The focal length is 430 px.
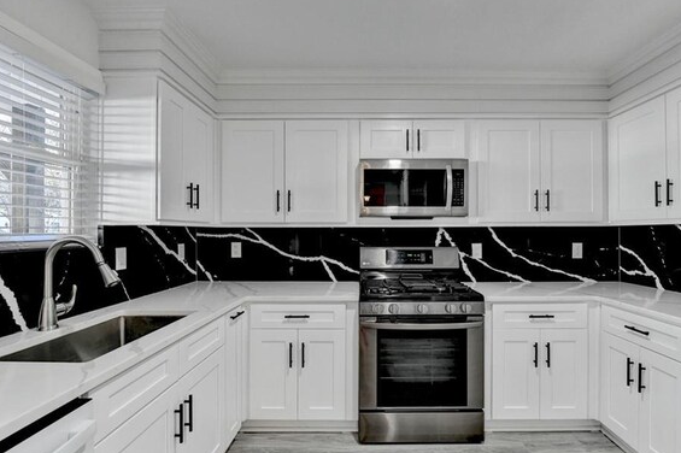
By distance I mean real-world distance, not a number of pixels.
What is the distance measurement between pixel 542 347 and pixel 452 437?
78 centimetres

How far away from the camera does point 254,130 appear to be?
3071 mm

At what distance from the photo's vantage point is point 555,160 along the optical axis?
297cm

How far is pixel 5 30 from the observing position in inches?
64.9

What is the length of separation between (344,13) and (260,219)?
1492 millimetres

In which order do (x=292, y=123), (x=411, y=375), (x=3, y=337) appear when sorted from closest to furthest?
(x=3, y=337) → (x=411, y=375) → (x=292, y=123)

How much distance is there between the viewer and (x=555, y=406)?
2.62 m

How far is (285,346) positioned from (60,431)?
5.35 ft

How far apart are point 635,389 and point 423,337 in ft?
3.79

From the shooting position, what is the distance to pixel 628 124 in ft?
8.96

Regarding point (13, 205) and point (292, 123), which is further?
point (292, 123)

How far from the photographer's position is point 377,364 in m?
2.60

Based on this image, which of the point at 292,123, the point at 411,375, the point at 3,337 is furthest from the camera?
the point at 292,123

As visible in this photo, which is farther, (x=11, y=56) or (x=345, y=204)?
(x=345, y=204)

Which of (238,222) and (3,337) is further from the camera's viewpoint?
(238,222)

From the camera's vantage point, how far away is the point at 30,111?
6.12 ft

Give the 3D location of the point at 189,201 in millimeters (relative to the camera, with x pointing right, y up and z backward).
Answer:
(-901, 148, -2604)

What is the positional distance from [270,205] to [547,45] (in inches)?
80.8

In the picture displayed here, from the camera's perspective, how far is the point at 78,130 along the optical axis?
218 centimetres

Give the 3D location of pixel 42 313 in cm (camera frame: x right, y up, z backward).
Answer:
(-115, -34, -170)

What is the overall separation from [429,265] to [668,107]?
1766 mm

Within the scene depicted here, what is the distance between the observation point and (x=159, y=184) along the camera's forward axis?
222cm

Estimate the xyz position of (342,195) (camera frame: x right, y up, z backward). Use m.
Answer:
(0.02, 0.22, -3.03)
